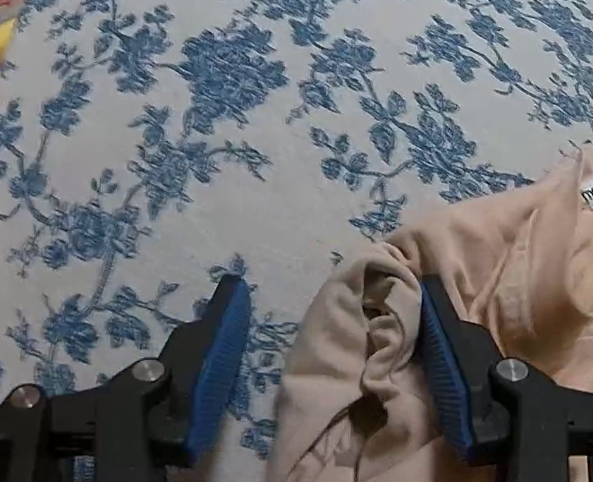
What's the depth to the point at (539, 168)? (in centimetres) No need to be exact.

Maybe 16 centimetres.

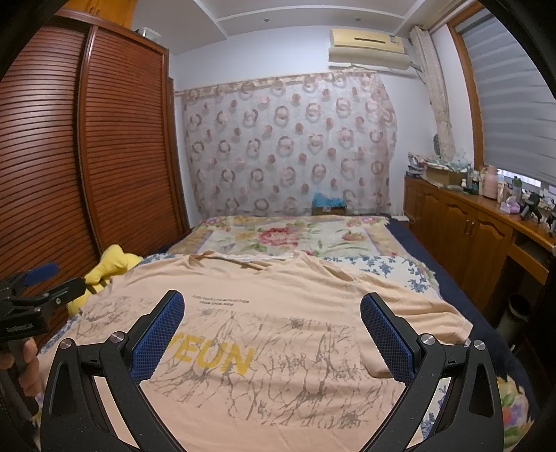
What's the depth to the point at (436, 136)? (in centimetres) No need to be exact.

Maybe 162 centimetres.

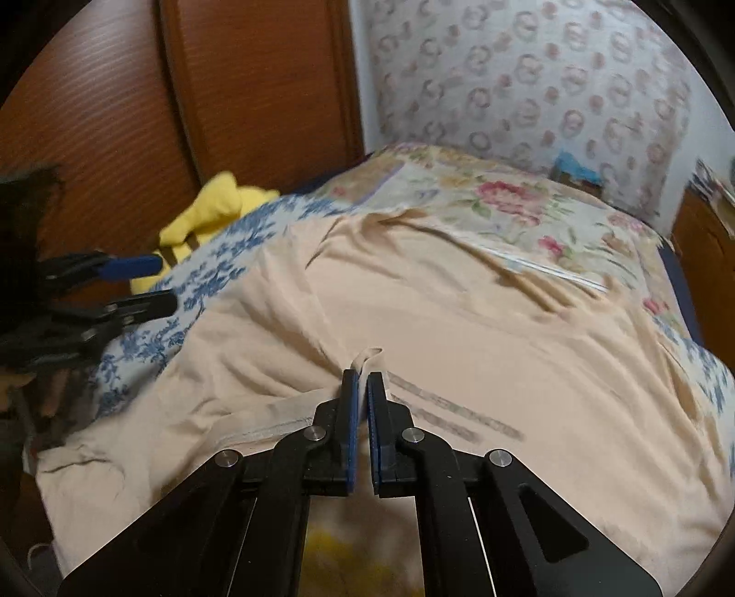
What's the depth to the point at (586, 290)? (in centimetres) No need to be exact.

Maybe 18 centimetres.

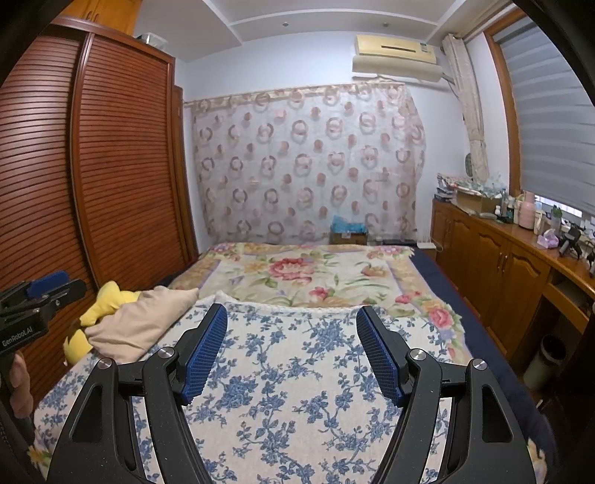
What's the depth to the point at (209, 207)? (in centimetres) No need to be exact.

Maybe 224 centimetres.

